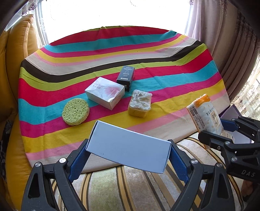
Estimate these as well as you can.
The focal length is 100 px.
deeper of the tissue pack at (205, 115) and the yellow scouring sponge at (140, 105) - The yellow scouring sponge.
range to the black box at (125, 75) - 271 millimetres.
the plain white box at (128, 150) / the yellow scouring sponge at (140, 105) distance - 147 millimetres.
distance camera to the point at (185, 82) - 332 millimetres.
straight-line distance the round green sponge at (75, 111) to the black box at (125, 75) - 167 millimetres.
